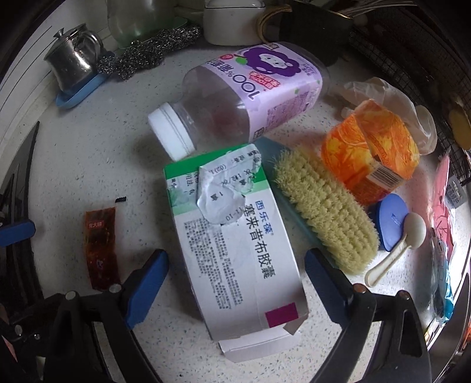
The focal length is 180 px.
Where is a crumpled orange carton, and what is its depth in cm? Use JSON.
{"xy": [371, 153], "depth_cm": 7.2}
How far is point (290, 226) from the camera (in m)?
0.10
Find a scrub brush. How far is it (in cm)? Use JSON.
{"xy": [327, 211], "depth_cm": 9.2}
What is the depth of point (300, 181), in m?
0.10
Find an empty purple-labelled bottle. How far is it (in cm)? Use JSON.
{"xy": [245, 96], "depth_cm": 7.5}
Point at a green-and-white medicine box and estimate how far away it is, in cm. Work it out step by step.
Location: (235, 235)
Endpoints: (186, 269), (288, 238)
Apparent size = sqrt((288 - 186)**2 + (269 - 238)**2) = 107 px
Physical size ~ 4.5 cm
Distance = focal length * physical size / apparent size = 180 * 4.5 / 107 = 7.6 cm
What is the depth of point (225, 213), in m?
0.07
